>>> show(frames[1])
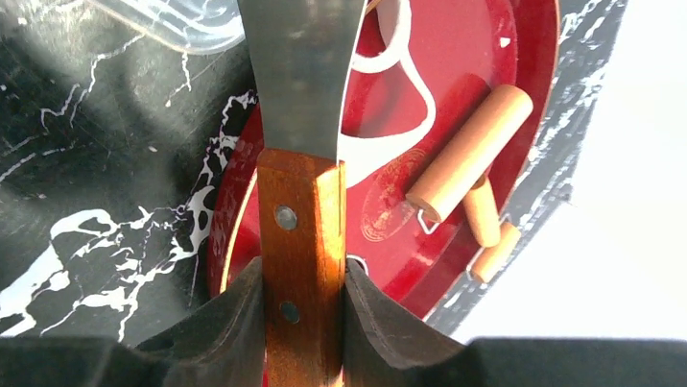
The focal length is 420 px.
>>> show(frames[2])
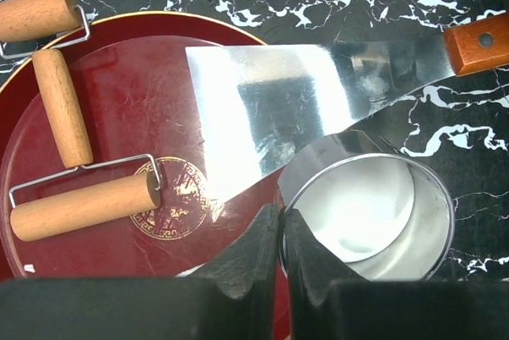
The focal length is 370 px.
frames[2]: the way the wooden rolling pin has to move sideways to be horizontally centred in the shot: right.
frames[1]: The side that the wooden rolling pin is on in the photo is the right.
